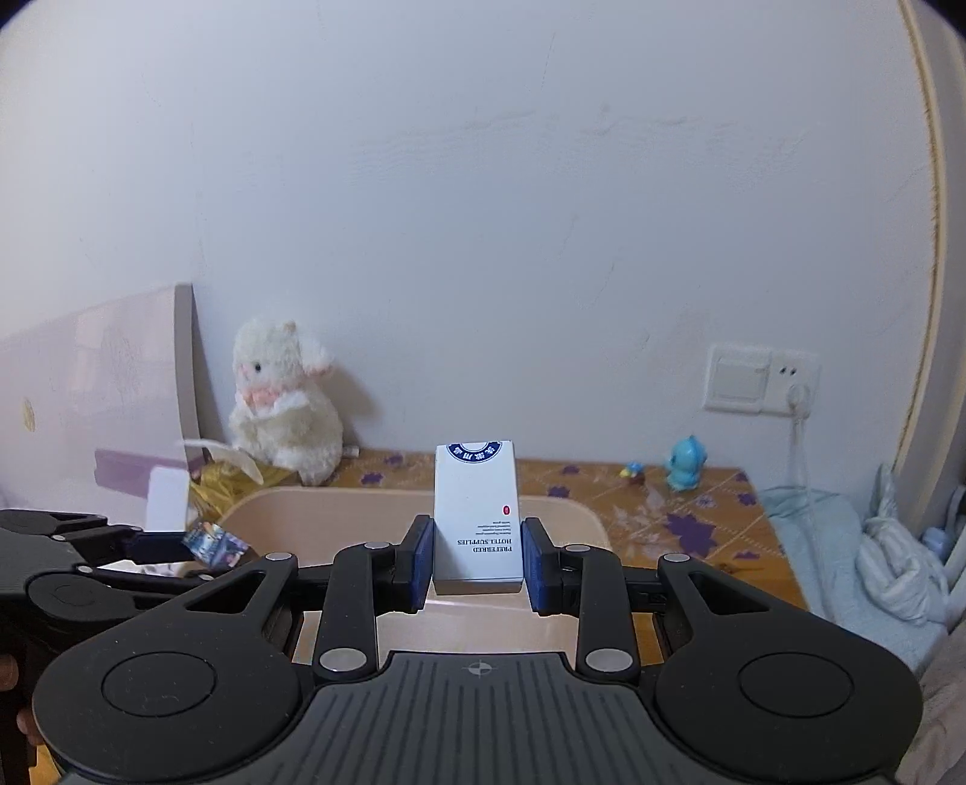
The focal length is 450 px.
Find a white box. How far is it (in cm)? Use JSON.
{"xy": [476, 520], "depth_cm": 14.0}
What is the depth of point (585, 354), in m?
0.555
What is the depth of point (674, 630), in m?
0.072
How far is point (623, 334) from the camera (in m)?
0.534
